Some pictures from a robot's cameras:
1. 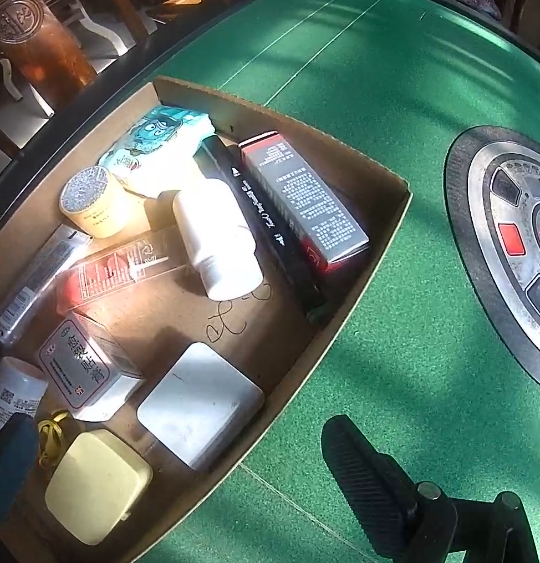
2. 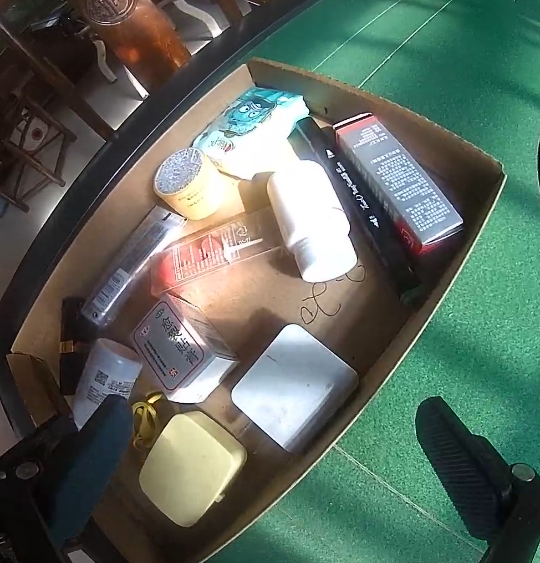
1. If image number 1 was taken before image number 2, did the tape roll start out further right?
No
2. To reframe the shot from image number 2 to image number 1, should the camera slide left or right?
Right
